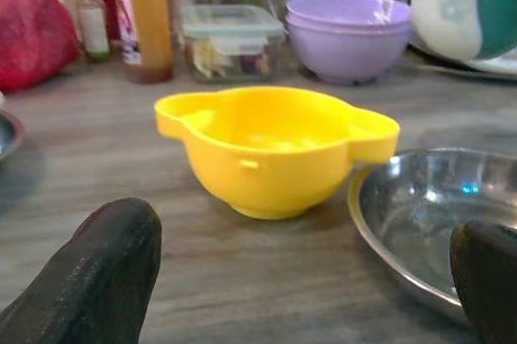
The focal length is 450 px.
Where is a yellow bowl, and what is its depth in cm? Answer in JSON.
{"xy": [307, 152], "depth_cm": 22.5}
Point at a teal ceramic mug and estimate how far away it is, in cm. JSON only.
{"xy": [478, 2], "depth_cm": 24.3}
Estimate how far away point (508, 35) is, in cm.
25.1
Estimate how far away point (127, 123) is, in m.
0.397
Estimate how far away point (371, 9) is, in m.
0.540
